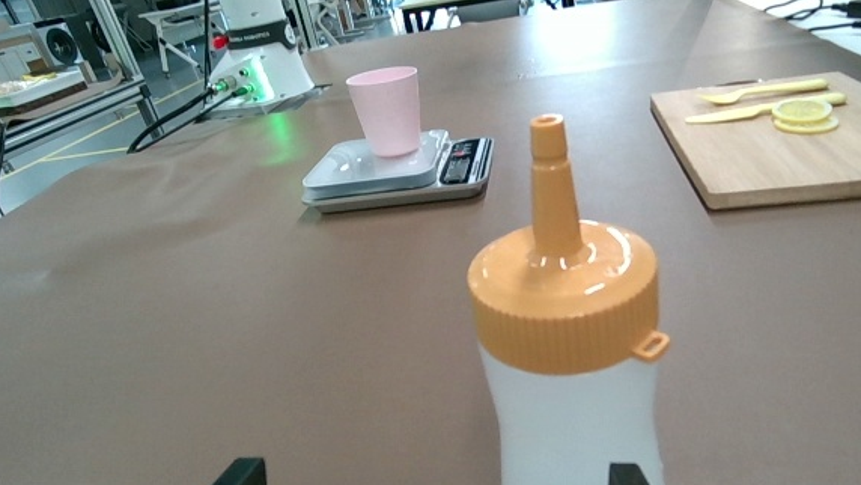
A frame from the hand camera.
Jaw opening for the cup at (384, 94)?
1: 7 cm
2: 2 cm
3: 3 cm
1

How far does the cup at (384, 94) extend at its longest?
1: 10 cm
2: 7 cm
1

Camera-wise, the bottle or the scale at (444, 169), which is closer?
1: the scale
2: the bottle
2

